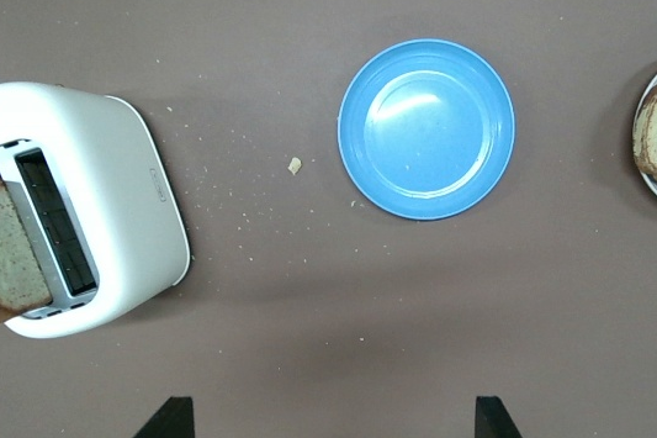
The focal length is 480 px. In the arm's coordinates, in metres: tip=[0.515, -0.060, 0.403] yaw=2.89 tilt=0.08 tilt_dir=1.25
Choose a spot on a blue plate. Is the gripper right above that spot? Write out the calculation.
Blue plate: pixel (427, 121)
Where the gripper would land: (359, 222)
Offset right in the picture: about 0.079 m
Offset up in the picture: about 0.116 m
Picture right, in the arm's axes = (cos(yaw), sin(yaw)) = (cos(2.89), sin(2.89)) = (-0.969, 0.249)
Picture up, in the arm's axes = (-sin(yaw), cos(yaw)) = (-0.249, -0.969)
Move = offset right * picture right + offset up * picture up = 0.079 * (-0.969, 0.249) + 0.116 * (-0.249, -0.969) = (-0.105, -0.093) m
Goal = tip + move = (0.515, -0.060) + (-0.105, -0.093) = (0.410, -0.153) m
Length of the move = sqrt((-0.105)^2 + (-0.093)^2) = 0.140 m
Lined up (within 0.02 m)? 0.140 >= 0.02, so no
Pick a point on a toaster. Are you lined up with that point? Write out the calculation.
Toaster: pixel (73, 153)
Where the gripper would land: (359, 222)
Offset right in the picture: about -0.238 m
Offset up in the picture: about 0.087 m
Picture right, in the arm's axes = (cos(yaw), sin(yaw)) = (cos(2.89), sin(2.89)) = (-0.969, 0.249)
Picture up, in the arm's axes = (-sin(yaw), cos(yaw)) = (-0.249, -0.969)
Move = offset right * picture right + offset up * picture up = -0.238 * (-0.969, 0.249) + 0.087 * (-0.249, -0.969) = (0.209, -0.144) m
Goal = tip + move = (0.515, -0.060) + (0.209, -0.144) = (0.724, -0.204) m
Length of the move = sqrt(0.209^2 + (-0.144)^2) = 0.254 m
Lined up (within 0.02 m)? 0.254 >= 0.02, so no
